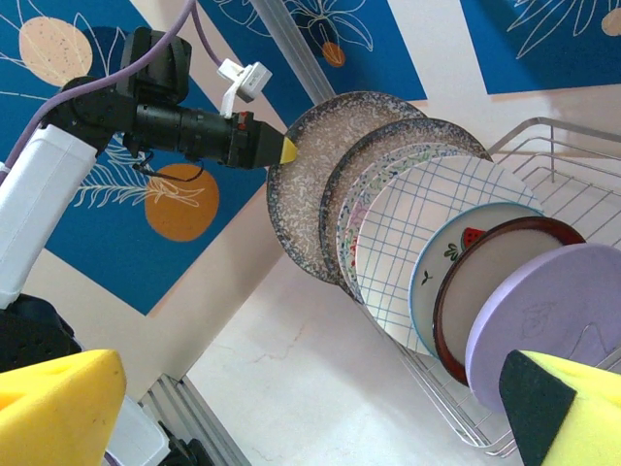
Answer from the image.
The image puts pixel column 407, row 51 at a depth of six hundred ninety-eight millimetres.
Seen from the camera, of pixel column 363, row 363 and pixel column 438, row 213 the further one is pixel column 363, row 363.
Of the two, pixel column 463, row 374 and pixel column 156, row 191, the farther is pixel column 156, row 191.
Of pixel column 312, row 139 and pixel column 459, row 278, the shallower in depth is pixel column 459, row 278.
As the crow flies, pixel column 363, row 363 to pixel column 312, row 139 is three hundred forty-eight millimetres.
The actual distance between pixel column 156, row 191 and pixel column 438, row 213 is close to five hundred forty-one millimetres.
